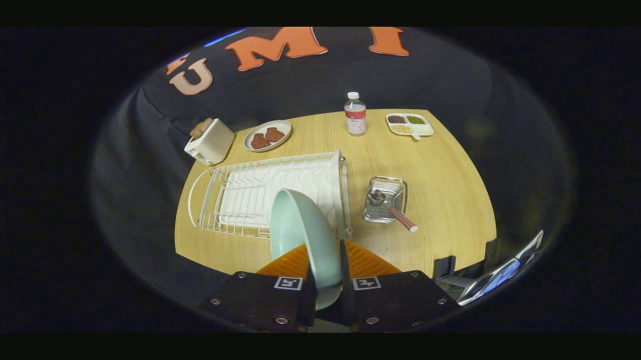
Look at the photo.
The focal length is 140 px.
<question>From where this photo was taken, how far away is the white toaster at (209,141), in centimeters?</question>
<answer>43.9 cm.</answer>
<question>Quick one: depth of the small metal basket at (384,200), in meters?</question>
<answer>0.324 m.</answer>
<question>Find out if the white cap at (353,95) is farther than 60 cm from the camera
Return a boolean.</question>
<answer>False</answer>
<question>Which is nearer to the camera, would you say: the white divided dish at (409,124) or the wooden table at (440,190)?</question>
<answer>The wooden table.</answer>
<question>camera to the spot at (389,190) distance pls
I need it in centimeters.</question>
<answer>33.2 cm.</answer>
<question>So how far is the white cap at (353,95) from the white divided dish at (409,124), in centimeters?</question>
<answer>24.4 cm.</answer>
